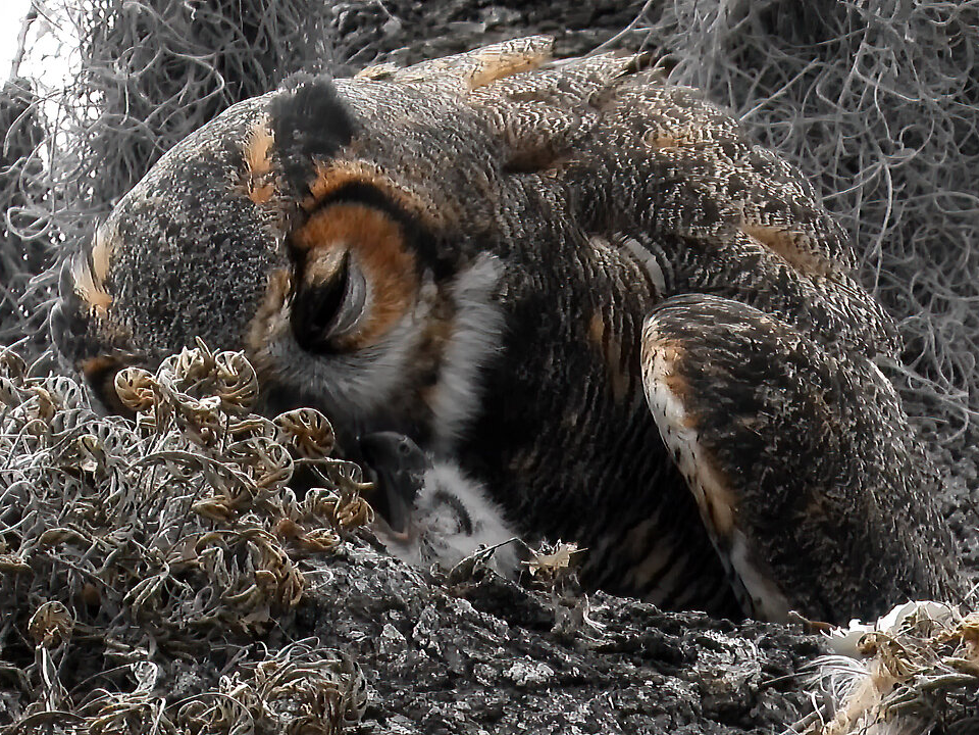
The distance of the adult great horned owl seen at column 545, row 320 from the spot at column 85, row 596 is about twenty-seven centimetres.
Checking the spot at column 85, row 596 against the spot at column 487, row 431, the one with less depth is the spot at column 85, row 596.
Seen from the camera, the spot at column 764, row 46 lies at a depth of one hundred ten centimetres.
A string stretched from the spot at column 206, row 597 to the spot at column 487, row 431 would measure twenty-four centimetres.
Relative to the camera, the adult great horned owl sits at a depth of seventy-seven centimetres.
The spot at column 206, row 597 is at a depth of fifty-five centimetres.
